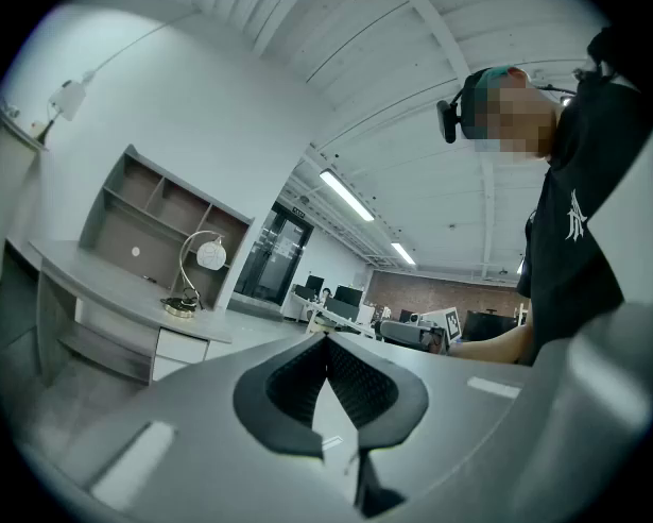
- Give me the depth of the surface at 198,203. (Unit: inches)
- 31.0 inches
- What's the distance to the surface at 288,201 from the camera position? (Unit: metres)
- 3.524 metres
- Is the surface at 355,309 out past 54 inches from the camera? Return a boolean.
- true
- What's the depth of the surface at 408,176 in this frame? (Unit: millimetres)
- 1965 millimetres
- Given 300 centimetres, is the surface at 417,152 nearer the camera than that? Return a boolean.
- true
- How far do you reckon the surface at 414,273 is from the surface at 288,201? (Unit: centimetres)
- 428.7 centimetres
